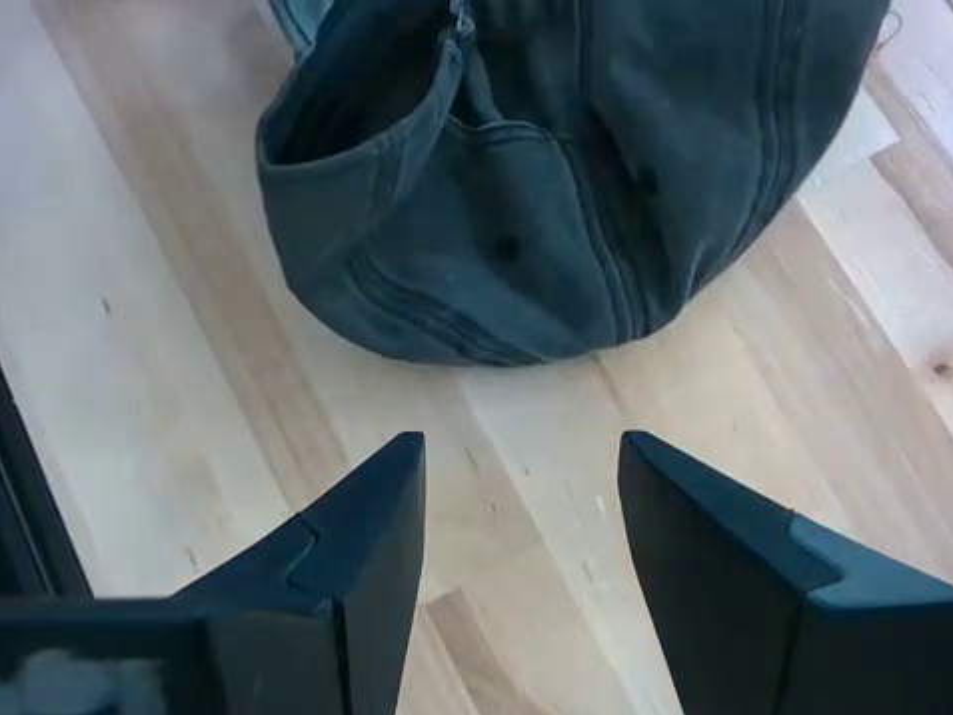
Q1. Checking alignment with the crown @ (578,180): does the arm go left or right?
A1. right

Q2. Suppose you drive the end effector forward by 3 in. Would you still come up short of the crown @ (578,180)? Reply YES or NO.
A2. YES

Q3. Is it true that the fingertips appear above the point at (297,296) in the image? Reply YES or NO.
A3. NO

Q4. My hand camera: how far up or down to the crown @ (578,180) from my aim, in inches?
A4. up by 1.4

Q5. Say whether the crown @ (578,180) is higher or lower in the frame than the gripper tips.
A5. higher

